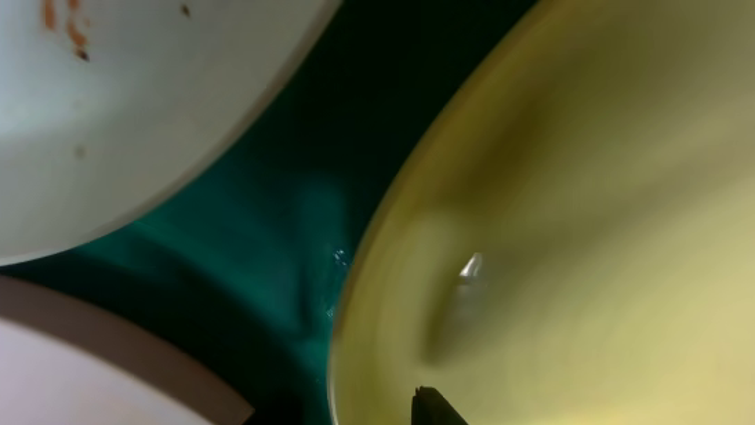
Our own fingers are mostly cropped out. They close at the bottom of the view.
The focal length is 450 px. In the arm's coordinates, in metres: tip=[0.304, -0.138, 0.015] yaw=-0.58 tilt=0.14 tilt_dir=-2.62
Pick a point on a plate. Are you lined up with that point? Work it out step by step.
Plate: pixel (89, 95)
Where the gripper would land: (352, 408)
Offset right in the picture ≈ -0.043 m
Offset up in the picture ≈ 0.062 m
Picture right, in the arm's axes = (cos(yaw), sin(yaw)) = (cos(-0.58), sin(-0.58)) = (0.836, -0.548)
Picture up, in the arm's axes = (-sin(yaw), cos(yaw)) = (0.548, 0.836)
Move = offset right · picture right + offset up · picture up = -0.043 · (0.836, -0.548) + 0.062 · (0.548, 0.836) = (-0.002, 0.075) m
Goal = tip + move = (0.304, -0.138) + (-0.002, 0.075) = (0.302, -0.063) m
Distance to move = √((-0.002)² + 0.075²) = 0.075 m
Lined up (within 0.02 m)? 0.075 ≥ 0.02, so no
